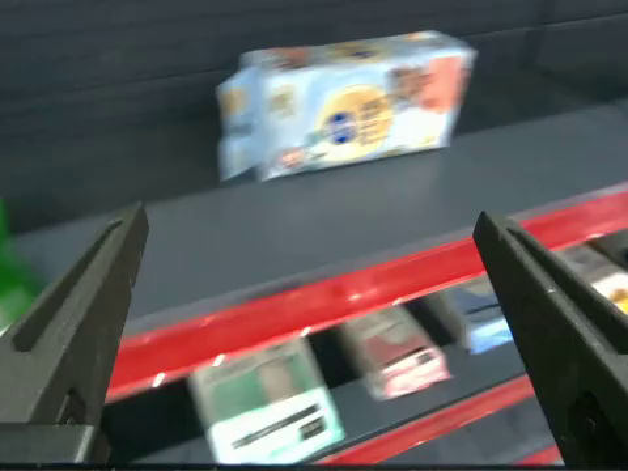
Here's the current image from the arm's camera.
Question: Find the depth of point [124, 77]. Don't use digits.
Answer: five hundred six millimetres

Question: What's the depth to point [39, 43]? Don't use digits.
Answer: four hundred fifty-three millimetres

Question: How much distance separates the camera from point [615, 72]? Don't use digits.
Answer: six hundred fifty-three millimetres

